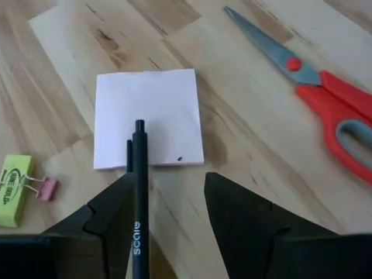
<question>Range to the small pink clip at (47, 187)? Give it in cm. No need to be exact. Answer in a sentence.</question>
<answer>The small pink clip at (47, 187) is at a depth of 17 centimetres.</answer>
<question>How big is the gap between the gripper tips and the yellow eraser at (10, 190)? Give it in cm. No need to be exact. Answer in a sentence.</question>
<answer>From the fingertips, the distance to the yellow eraser at (10, 190) comes to 13 centimetres.</answer>
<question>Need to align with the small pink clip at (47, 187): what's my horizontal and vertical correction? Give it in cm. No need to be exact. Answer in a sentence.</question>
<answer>Depth aside, aligning with the small pink clip at (47, 187) needs a move of 8 centimetres to the left and 3 centimetres down.</answer>
